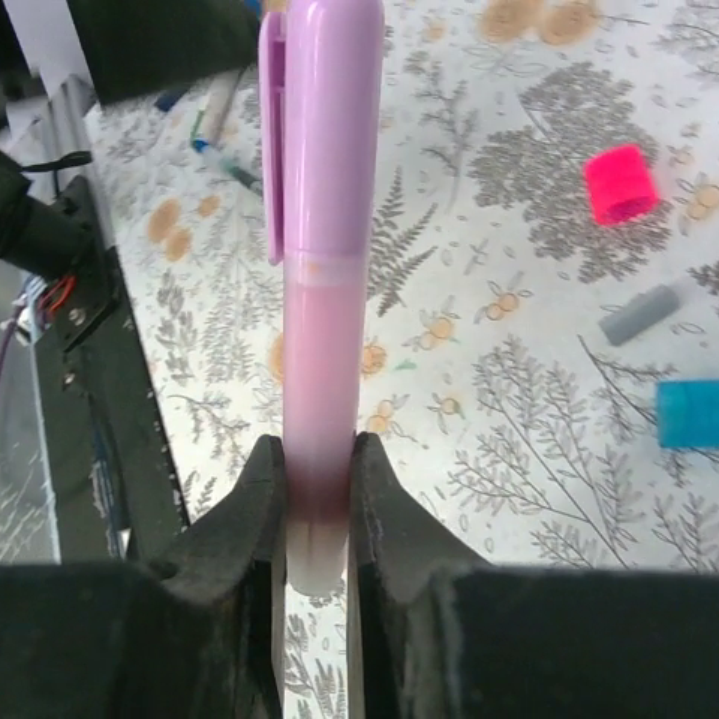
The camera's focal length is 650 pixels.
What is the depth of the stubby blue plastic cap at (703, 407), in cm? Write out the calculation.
Actual size ≈ 2.5 cm
Edge pixels: (703, 381), (705, 447)
Apparent size = √((705 - 703)² + (447 - 381)²) = 66 px
Distance from the camera = focal length × actual size / apparent size = 650 × 2.5 / 66 = 24.6 cm
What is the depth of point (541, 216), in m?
0.323
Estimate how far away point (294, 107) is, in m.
0.098
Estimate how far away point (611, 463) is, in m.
0.266
